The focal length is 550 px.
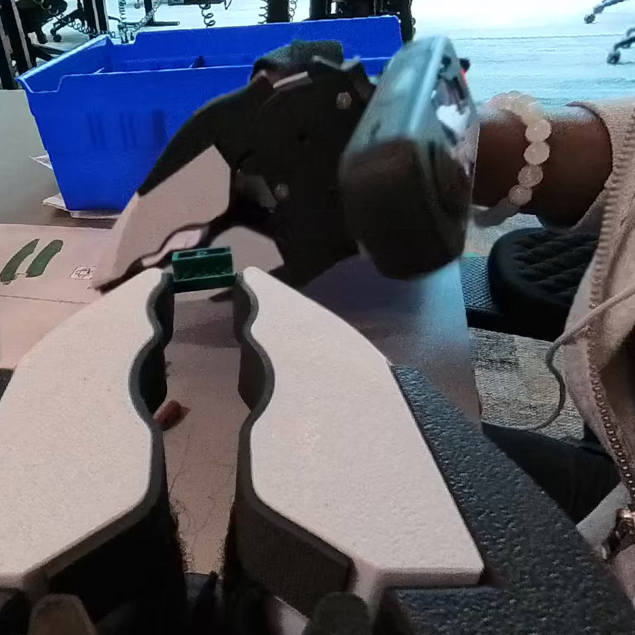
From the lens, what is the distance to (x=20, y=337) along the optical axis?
0.290m

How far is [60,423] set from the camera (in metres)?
0.077

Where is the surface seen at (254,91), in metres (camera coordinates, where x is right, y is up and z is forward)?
(-0.028, 0.089, 0.214)

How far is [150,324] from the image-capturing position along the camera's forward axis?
0.101 m

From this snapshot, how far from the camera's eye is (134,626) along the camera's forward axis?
17.2cm

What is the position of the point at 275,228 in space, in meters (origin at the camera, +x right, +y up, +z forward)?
(-0.022, 0.041, 0.249)

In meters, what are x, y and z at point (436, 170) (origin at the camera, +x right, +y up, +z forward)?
(0.029, 0.040, 0.157)

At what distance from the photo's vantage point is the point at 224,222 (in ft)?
0.807

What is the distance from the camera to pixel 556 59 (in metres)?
3.498

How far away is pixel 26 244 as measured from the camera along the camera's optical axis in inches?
14.88

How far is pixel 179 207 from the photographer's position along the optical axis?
0.763 ft

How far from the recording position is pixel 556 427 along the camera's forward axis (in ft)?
4.077
